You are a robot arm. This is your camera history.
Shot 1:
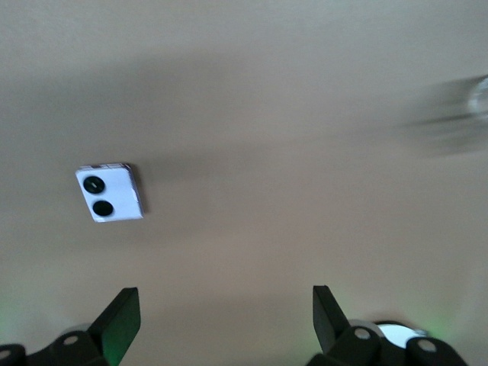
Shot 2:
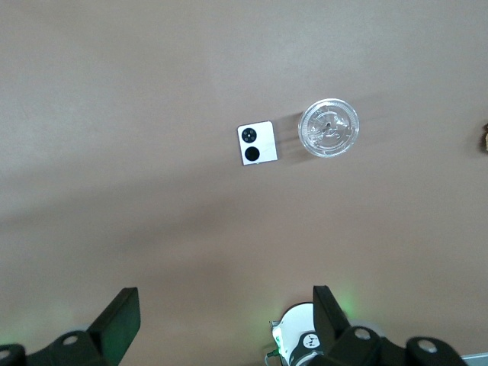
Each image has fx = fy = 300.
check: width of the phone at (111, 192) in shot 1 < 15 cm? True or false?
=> True
